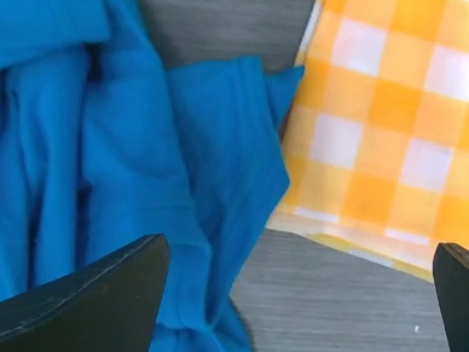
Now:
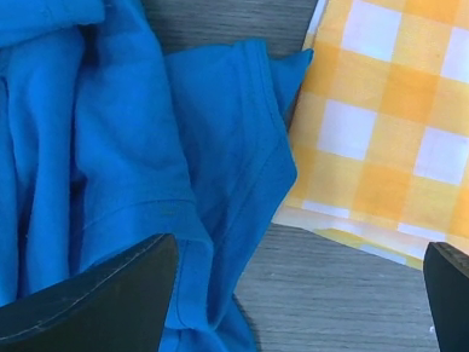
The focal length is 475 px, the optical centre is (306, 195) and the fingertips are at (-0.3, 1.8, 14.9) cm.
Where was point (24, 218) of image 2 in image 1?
[34, 224]
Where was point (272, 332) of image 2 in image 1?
[266, 332]
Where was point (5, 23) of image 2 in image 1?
[17, 42]
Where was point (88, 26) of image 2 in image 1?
[95, 43]
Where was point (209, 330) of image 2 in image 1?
[207, 330]
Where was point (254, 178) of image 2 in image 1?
[249, 186]
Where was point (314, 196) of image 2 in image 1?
[305, 203]
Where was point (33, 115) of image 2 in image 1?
[43, 128]
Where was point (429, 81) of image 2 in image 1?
[413, 95]
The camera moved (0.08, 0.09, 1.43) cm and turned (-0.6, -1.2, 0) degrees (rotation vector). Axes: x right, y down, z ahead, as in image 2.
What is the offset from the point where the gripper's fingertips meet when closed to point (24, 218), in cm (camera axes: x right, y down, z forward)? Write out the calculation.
In image 1: (34, 224)
Lens distortion: small
Corrected for the turn = (34, 224) rotated by (0.6, 1.2, 0) degrees = (47, 219)
Shift in x = 47 − 24 = 23 px
Pixels from centre = 47 − 306 = -259 px
Depth = (focal length × move right − pixels from centre × move ahead) / shift = (475 × 0.08 − (-259) × 1.43) / 23 = (38 − (-370.37)) / 23 = 408.37 / 23 = 17.8 cm
Right of the camera = (x − centre x) × depth / focal length = (24 − 306) × 17.8 / 475 = -10.6 cm
Down from the camera = (y − centre y) × depth / focal length = (218 − 195) × 17.8 / 475 = 0.9 cm
Offset = (right, down, depth) − fingertips = (-10.6, 0.9, 17.8) − (-0.3, 1.8, 14.9) = (-10.3, -0.9, 2.9) cm
Between the fingers? no
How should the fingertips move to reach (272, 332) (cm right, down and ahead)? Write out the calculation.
In image 1: (266, 332)
Lens distortion: small
Corrected for the turn = (266, 332) rotated by (0.6, 1.2, 0) degrees = (276, 326)
Shift in y = 326 − 332 = -6 px, too small to triangulate
Depth by eye ≈ 25.7 cm
Right of the camera = (x − centre x) × depth / focal length = (272 − 306) × 25.7 / 475 = -1.8 cm
Down from the camera = (y − centre y) × depth / focal length = (332 − 195) × 25.7 / 475 = 7.4 cm
Offset = (right, down, depth) − fingertips = (-1.8, 7.4, 25.7) − (-0.3, 1.8, 14.9) = (-1.5, 5.6, 10.8) cm
Between the fingers? no
